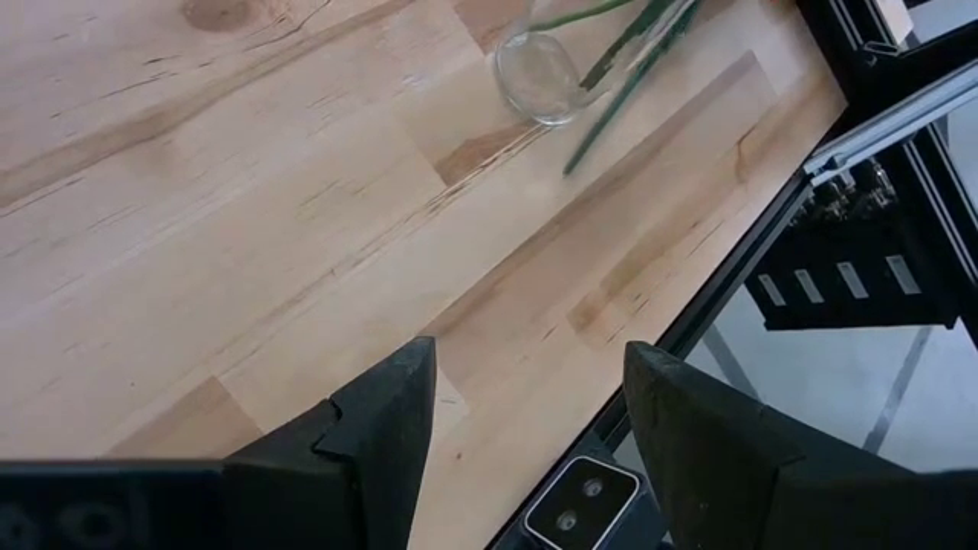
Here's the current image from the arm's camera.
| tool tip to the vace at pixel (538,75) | 206 millimetres. |
